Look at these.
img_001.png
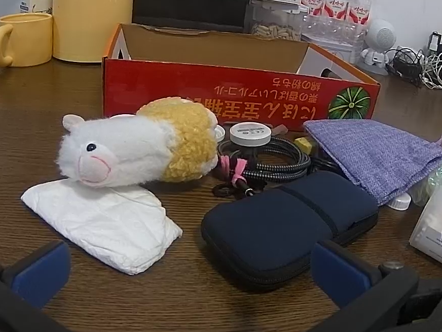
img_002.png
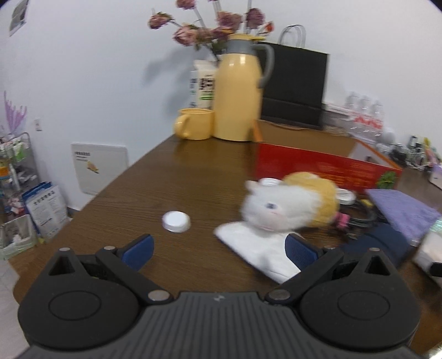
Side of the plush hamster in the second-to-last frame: left.
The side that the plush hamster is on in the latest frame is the right.
